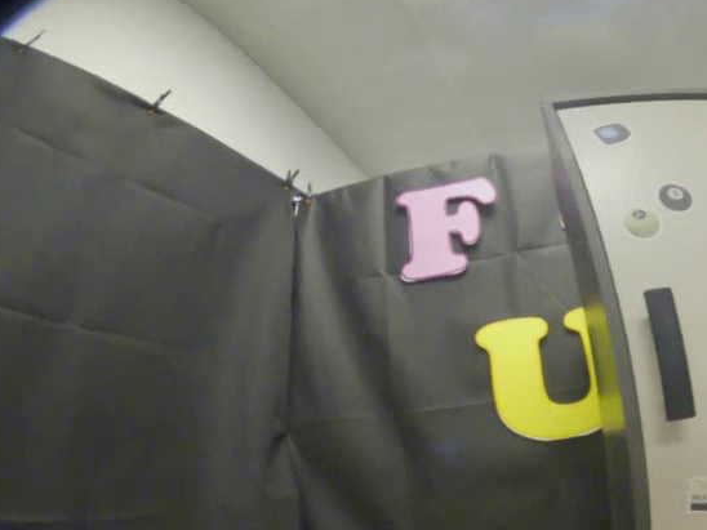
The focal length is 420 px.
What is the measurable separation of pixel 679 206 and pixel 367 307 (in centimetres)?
87.6

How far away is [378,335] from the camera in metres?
1.093

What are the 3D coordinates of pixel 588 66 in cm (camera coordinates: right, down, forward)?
(125.6, -147.1, 194.6)

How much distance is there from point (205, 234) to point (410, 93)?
1931 millimetres

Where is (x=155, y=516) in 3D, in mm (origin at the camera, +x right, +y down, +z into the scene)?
(-439, 508, 608)

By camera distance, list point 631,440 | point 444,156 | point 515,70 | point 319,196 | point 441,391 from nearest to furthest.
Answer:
point 631,440 < point 441,391 < point 319,196 < point 515,70 < point 444,156

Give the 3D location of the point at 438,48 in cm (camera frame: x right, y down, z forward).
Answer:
(37.2, -147.0, 208.7)

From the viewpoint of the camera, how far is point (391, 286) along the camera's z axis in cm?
115.9

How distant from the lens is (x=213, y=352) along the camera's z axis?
0.957m

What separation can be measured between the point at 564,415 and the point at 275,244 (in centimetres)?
103.3

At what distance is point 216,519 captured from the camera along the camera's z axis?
71.5 cm

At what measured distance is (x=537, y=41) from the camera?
1.892 metres

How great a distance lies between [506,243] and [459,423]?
1.861ft

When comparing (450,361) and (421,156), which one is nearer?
(450,361)

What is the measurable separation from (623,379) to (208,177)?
3.860 ft

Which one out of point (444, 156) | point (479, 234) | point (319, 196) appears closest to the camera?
point (479, 234)

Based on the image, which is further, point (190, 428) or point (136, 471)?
point (190, 428)

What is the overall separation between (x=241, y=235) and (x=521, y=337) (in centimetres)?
85.6

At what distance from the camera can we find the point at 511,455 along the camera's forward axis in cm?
78.4

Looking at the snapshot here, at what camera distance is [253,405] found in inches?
38.92

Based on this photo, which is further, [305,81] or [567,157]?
[305,81]

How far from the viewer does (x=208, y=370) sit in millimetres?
922

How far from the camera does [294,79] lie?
2348mm
